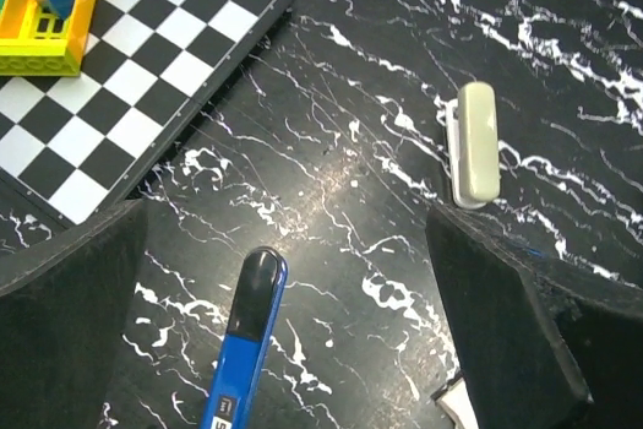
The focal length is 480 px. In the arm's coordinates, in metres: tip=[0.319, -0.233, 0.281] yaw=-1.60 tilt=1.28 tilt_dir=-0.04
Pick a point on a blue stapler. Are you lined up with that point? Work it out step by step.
Blue stapler: at (265, 267)
Spot straight below the gripper: (272, 297)
Offset right in the image ≈ -0.006 m
Offset up in the image ≈ 0.020 m
Image right, in the arm's axes = (cos(yaw), sin(yaw)) = (cos(-1.60), sin(-1.60)) = (-0.029, -1.000)
Image up, in the arm's axes = (-sin(yaw), cos(yaw)) = (1.000, -0.029)
Move = offset right * image right + offset up * image up = -0.006 * (-0.029, -1.000) + 0.020 * (1.000, -0.029) = (0.020, 0.005) m
Goal = tip + move = (0.319, -0.233) + (0.020, 0.005) = (0.339, -0.228) m
Length of the move = sqrt(0.020^2 + 0.005^2) = 0.021 m
Lined up (within 0.02 m)? 0.021 >= 0.02, so no
